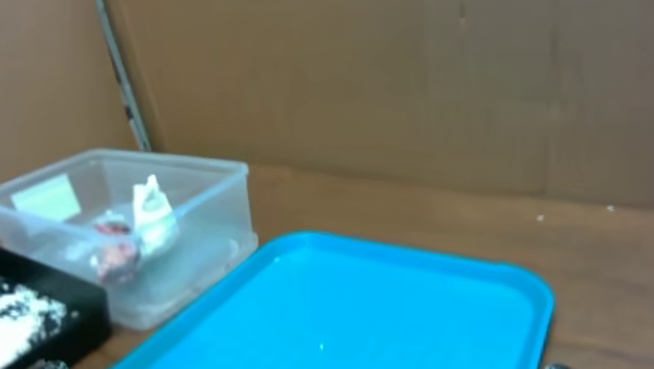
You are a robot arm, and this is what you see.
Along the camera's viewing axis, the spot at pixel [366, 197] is 26.8 in out.
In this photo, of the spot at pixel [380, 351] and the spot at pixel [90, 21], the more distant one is the spot at pixel [90, 21].
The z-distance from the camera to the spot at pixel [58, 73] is 38.3 in.
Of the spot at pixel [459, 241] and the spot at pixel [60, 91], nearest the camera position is the spot at pixel [459, 241].
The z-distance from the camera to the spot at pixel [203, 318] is 18.1 in.
